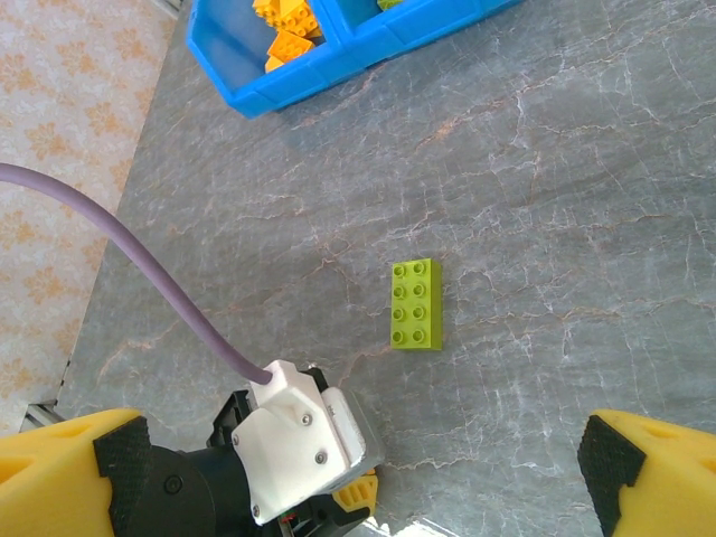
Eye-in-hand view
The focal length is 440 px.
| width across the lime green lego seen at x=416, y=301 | 3.5 cm |
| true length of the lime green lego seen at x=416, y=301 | 6.2 cm |
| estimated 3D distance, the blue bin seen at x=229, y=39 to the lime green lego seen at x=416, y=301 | 35.5 cm |
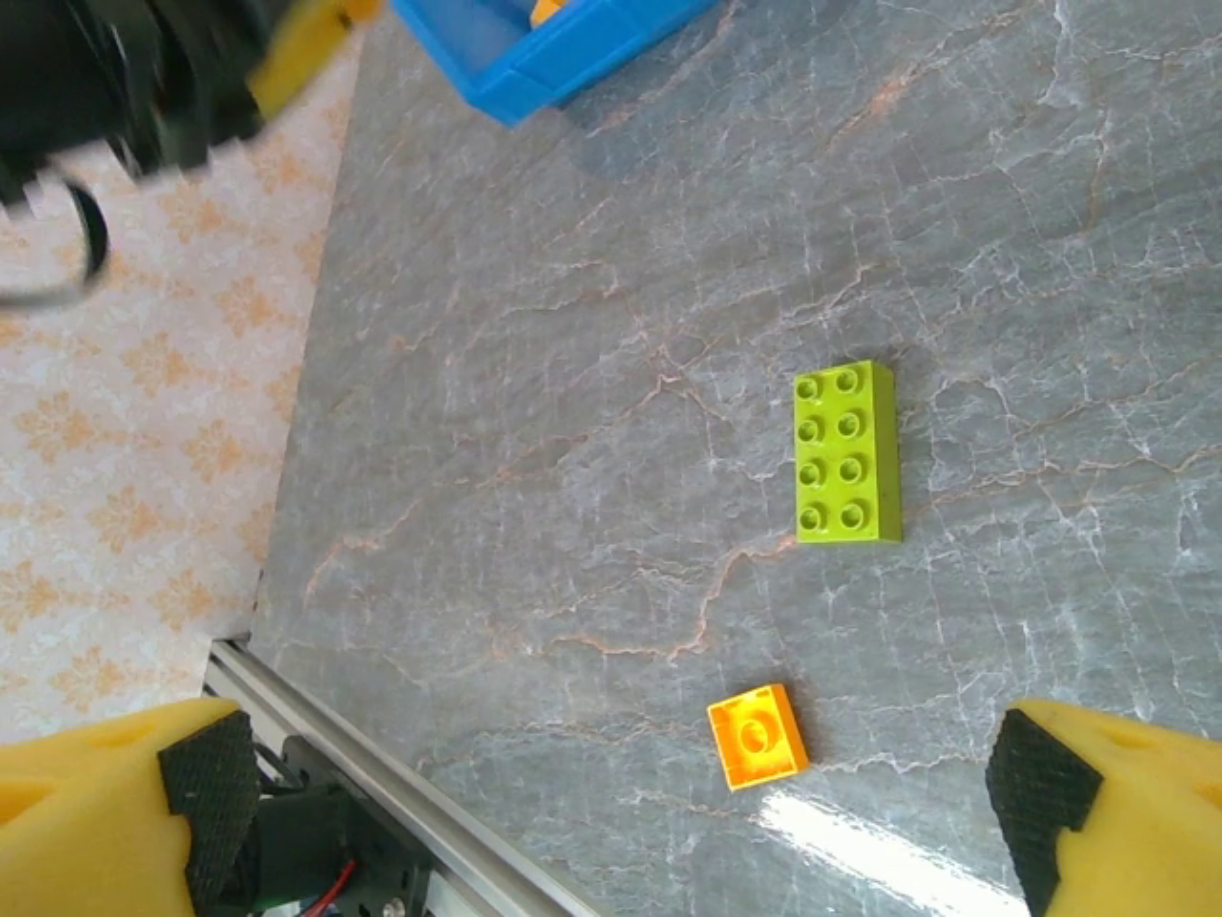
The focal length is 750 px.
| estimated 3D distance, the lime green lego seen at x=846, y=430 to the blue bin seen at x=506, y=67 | 27.7 cm |
